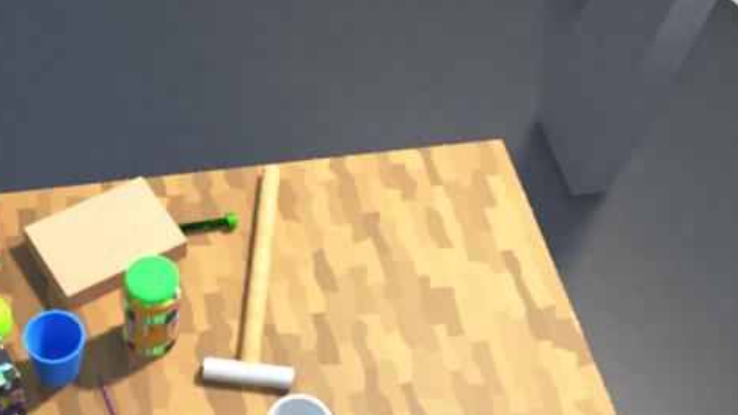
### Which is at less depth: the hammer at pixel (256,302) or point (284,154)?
The hammer at pixel (256,302) sits closer.

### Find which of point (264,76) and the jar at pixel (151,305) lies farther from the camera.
Point (264,76), I'd say.

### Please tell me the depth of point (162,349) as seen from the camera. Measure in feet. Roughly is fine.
About 5 feet from the camera.

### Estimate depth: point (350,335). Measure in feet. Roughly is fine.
Approximately 5 feet.

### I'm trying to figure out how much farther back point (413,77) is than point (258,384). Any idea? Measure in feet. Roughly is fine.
Depth difference is 5 feet.

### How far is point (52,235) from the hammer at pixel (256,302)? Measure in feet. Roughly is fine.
1 foot or so.

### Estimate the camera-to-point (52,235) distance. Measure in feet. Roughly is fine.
Around 5 feet.

